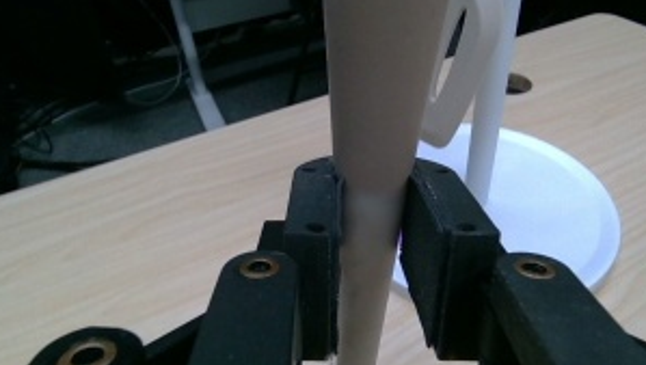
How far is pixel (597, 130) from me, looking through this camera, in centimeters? 44.5 cm
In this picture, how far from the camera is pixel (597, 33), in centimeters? 60.2 cm
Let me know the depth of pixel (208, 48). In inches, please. 76.3 in
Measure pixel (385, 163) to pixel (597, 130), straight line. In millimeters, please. 438 mm
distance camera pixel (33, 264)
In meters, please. 0.359 m
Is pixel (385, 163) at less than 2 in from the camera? no
